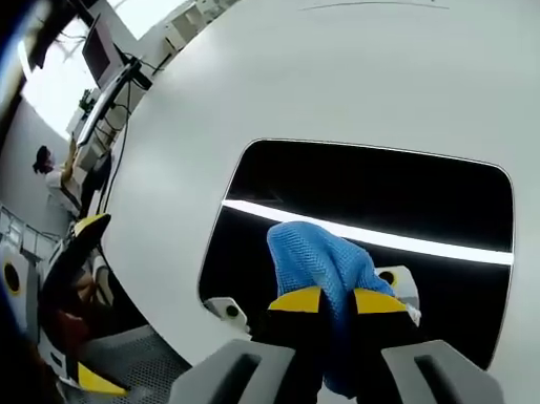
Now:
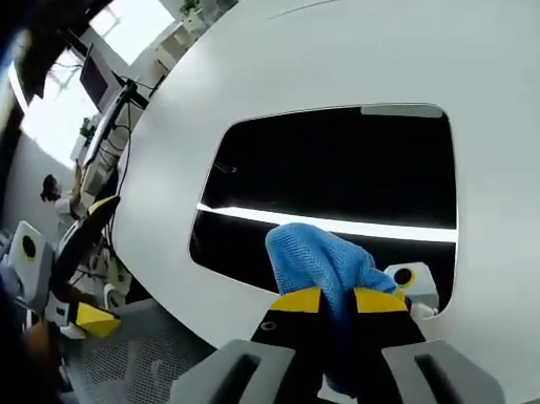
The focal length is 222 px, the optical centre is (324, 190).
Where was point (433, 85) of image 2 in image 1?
[485, 133]
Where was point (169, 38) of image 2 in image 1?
[181, 16]
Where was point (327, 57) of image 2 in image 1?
[368, 72]
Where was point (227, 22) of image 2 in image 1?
[243, 9]
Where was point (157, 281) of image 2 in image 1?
[151, 303]
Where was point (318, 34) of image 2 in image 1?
[355, 40]
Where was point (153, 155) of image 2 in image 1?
[150, 151]
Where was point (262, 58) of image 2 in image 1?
[286, 56]
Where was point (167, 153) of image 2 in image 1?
[166, 153]
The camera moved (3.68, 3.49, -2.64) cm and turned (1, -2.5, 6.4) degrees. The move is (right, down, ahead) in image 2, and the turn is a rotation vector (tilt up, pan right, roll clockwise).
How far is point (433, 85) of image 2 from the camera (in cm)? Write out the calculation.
In image 1: (485, 133)
Lens distortion: too large to triangulate
Estimated depth ≈ 16.6 cm
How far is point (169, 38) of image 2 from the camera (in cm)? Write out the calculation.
In image 1: (181, 16)
Lens distortion: too large to triangulate
Estimated depth ≈ 231.5 cm
